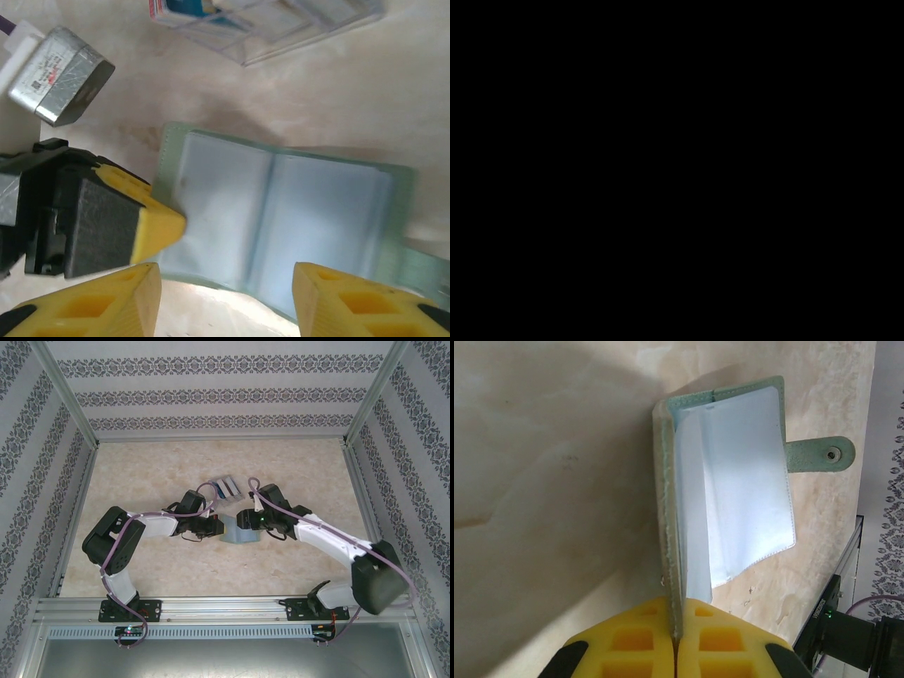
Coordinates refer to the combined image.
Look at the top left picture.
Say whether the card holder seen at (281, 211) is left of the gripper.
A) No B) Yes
A

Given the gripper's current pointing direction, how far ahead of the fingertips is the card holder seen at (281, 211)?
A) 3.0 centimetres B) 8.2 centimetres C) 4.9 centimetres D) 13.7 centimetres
B

